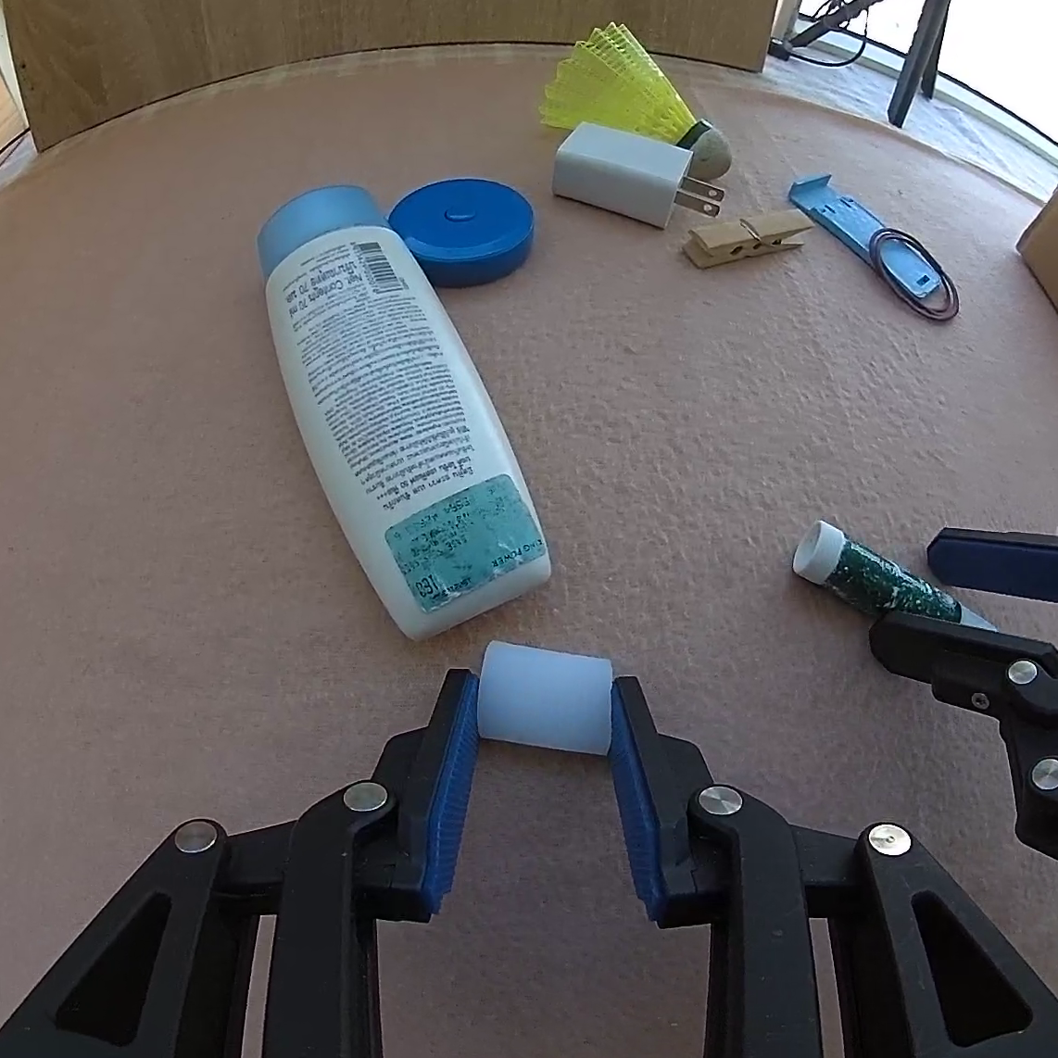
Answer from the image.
If a person has spotted the small white cap at column 819, row 548, is looking rightward in the picture the right advice for finding the yellow shuttlecock? Answer: no
Going straight to the wooden clothespin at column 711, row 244 from the white bottle at column 402, row 432, does the wrist move toward the image's right or left side? Answer: right
Treating the image as a 2D array with row 0 at the bottom, is the blue round lid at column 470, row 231 in a higher-numbered row than the white bottle at column 402, row 432? Answer: yes
To swap the small white cap at column 819, row 548 and the blue round lid, which way should someone at the camera slide the small white cap at column 819, row 548, right or left? Answer: left
If the blue round lid and the wooden clothespin were both pushed rightward across the camera's view, which of the blue round lid or the wooden clothespin would be in the lead? Answer: the wooden clothespin
If the white bottle at column 402, row 432 were knocked directly away from the yellow shuttlecock, would it slide toward the left or right edge of the picture? Answer: left
